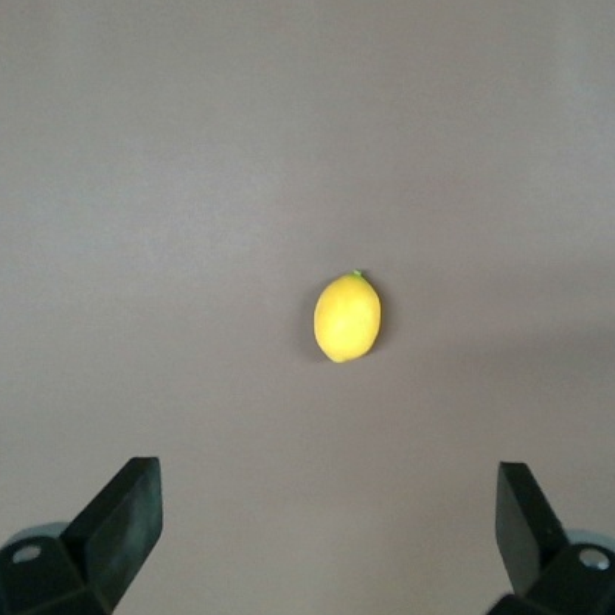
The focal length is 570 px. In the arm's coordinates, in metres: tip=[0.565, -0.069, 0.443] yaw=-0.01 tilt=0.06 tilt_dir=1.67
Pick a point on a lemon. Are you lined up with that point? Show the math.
Lemon: at (350, 304)
Where the gripper would land: (358, 326)
Offset right in the image ≈ -0.008 m
Offset up in the image ≈ 0.021 m
Image right, in the arm's axes = (cos(yaw), sin(yaw)) = (cos(-0.01), sin(-0.01)) = (1.000, -0.010)
Image up, in the arm's axes = (-sin(yaw), cos(yaw)) = (0.010, 1.000)
Move = offset right × image right + offset up × image up = -0.008 × (1.000, -0.010) + 0.021 × (0.010, 1.000) = (-0.008, 0.021) m
New position = tip + move = (0.565, -0.069) + (-0.008, 0.021) = (0.557, -0.048) m
Distance to move = √((-0.008)² + 0.021²) = 0.022 m
Lined up (within 0.02 m)? 0.022 ≥ 0.02, so no
